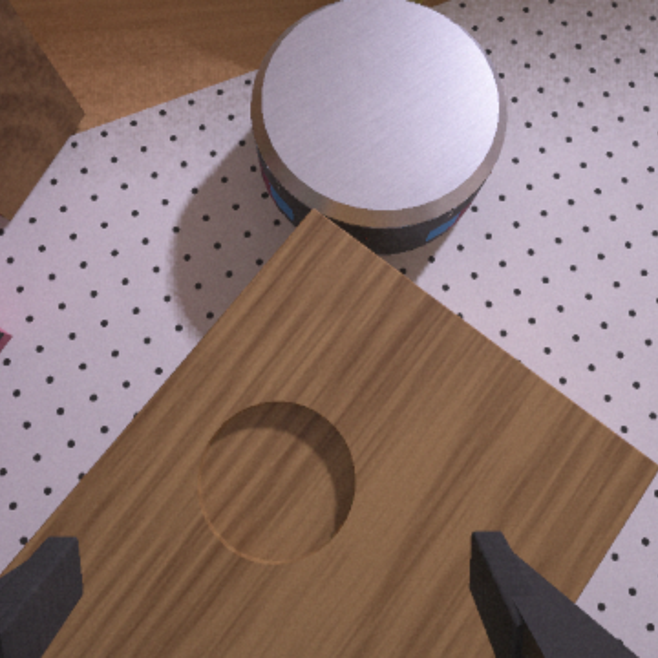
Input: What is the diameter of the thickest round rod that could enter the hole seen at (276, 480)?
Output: About 1.6 inches
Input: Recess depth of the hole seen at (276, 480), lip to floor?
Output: About 0.2 inches
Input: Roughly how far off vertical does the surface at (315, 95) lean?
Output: About 90°
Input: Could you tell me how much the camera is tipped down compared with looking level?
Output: About 78°
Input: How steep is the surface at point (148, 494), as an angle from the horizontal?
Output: About 0°
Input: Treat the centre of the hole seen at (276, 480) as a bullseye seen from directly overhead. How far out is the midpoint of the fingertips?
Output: About 0.5 inches
